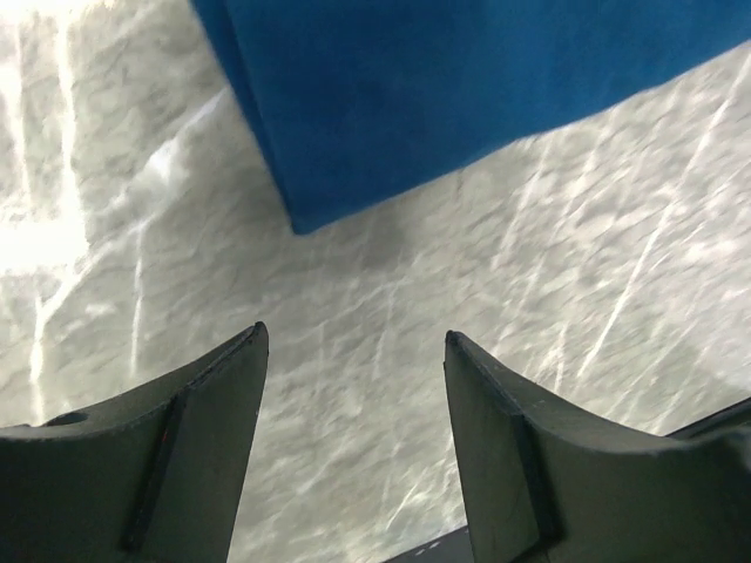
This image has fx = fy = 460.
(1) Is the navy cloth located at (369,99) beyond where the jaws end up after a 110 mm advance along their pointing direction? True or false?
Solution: false
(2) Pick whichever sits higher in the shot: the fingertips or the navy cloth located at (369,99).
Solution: the navy cloth located at (369,99)
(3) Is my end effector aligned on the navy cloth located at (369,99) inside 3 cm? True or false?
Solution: false
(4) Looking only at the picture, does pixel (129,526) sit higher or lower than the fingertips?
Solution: lower
